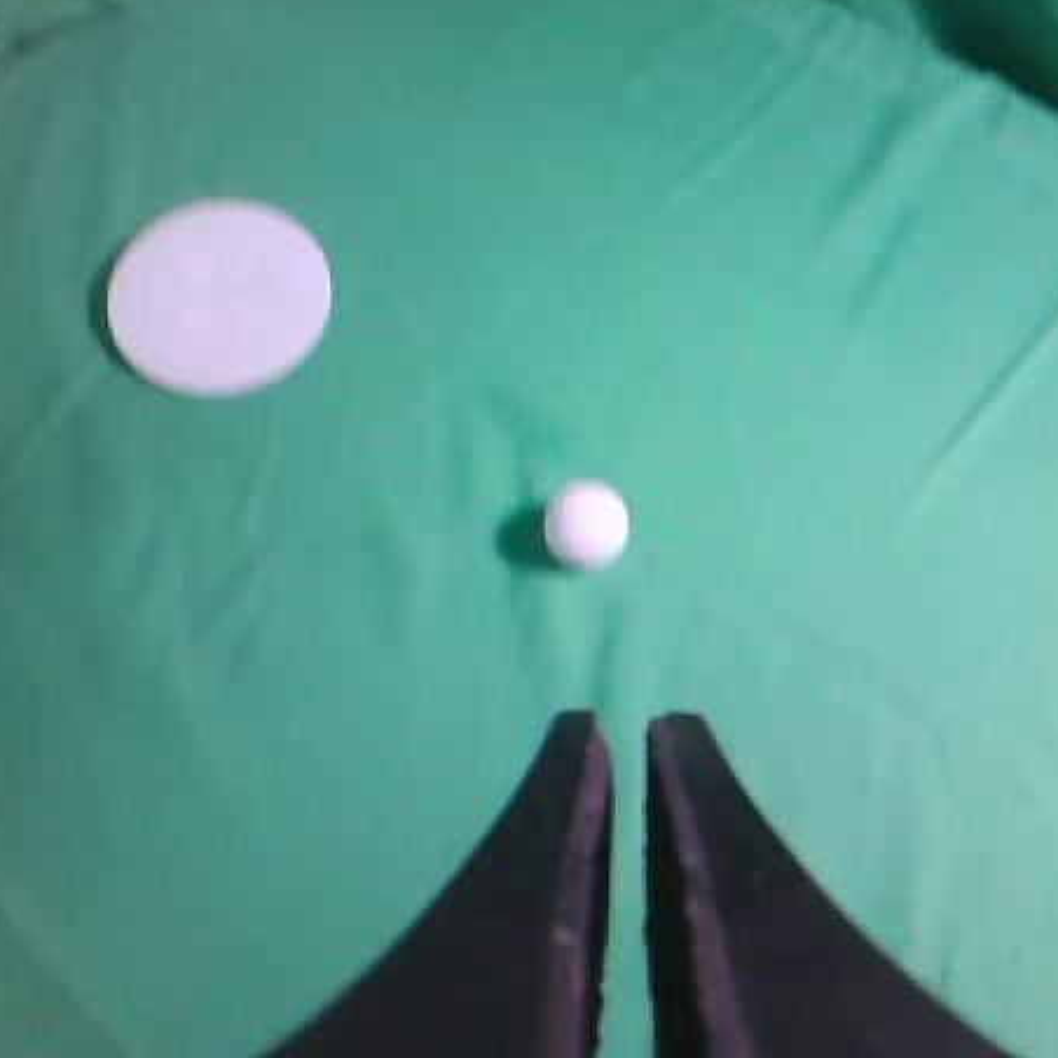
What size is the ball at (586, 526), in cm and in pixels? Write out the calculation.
Actual span ≈ 4.2 cm
Opposite edges: (586, 481), (586, 569)
Span in pixels = 569 − 481 = 88 px
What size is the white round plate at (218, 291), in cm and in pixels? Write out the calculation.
Actual span ≈ 12.5 cm
Opposite edges: (108, 297), (331, 297)
Span in pixels = 331 − 108 = 223 px
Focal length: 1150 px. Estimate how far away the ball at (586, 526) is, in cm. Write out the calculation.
Depth = focal length × actual span / span in pixels = 1150 × 4.2 / 88 = 54.9 cm
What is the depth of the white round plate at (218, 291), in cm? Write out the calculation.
Depth = focal length × actual span / span in pixels = 1150 × 12.5 / 223 = 64.5 cm
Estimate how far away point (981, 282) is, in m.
0.643
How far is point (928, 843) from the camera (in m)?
0.498
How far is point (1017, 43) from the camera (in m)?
0.728
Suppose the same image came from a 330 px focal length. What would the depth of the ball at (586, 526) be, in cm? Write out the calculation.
Depth = focal length × actual span / span in pixels = 330 × 4.2 / 88 = 15.8 cm
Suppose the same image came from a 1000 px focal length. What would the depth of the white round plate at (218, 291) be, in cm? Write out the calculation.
Depth = focal length × actual span / span in pixels = 1000 × 12.5 / 223 = 56.1 cm
